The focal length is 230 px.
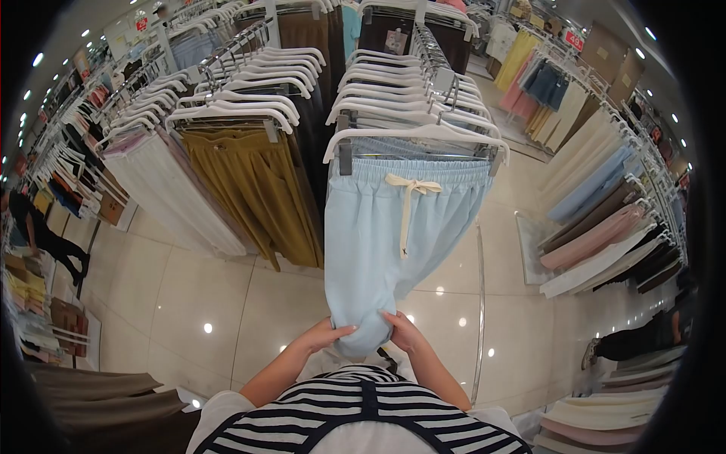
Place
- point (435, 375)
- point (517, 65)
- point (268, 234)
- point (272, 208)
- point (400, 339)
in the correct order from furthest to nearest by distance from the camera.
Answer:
point (517, 65) → point (268, 234) → point (272, 208) → point (400, 339) → point (435, 375)

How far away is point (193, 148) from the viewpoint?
0.481 meters

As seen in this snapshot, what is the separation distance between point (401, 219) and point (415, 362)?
0.308 m

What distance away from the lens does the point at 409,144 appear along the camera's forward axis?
44.4 cm

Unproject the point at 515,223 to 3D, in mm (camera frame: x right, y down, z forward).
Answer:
(1365, -43, 1562)

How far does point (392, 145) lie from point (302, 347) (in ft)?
1.472

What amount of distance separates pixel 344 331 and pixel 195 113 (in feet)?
1.881

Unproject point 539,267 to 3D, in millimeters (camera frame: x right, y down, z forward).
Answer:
(1518, 314, 1382)

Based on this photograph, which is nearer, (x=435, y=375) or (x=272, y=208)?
(x=435, y=375)

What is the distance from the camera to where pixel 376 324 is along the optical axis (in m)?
0.460

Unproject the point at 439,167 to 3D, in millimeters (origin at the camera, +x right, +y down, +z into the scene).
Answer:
(162, -111, 388)

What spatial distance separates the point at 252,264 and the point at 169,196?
2.639 ft

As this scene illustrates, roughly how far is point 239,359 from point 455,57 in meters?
1.814

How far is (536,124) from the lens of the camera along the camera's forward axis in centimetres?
163.2

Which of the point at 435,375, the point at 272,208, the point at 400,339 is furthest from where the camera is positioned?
the point at 272,208

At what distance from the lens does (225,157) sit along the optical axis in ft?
1.608

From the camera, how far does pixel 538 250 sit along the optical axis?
1458 millimetres

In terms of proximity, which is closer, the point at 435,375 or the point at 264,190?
the point at 435,375

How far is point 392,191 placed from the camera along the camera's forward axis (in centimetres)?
40.3

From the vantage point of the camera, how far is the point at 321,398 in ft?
0.742

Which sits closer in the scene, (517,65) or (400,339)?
(400,339)

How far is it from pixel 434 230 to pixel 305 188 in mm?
367

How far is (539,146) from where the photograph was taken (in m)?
1.921
